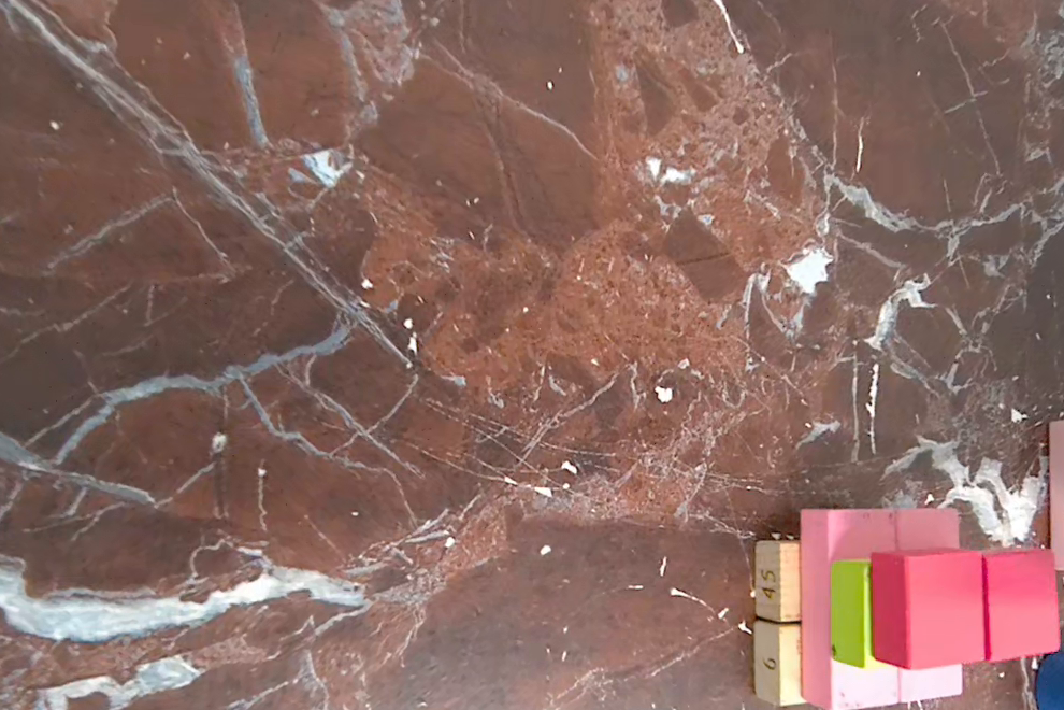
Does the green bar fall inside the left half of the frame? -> no
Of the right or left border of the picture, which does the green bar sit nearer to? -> right
